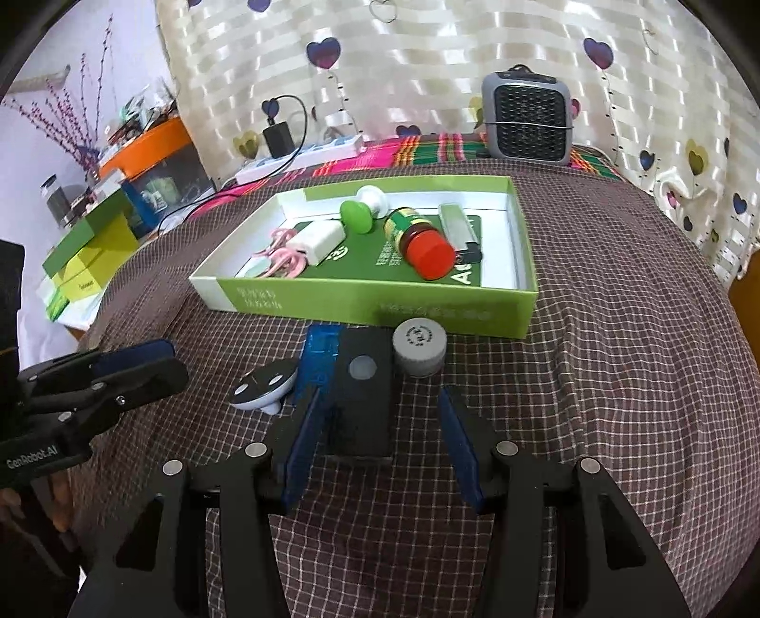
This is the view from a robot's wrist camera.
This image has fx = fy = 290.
- What would you say the width of the white bottle cap seen at (421,337) is? Answer in a sentence.
- To fit around the white bottle cap seen at (421,337), the fingers should spread 25 mm.
- Range to the white bottle cap seen at (421,337)? Answer in a sentence.
- As far as I can tell, the white bottle cap seen at (421,337) is 142 mm from the camera.
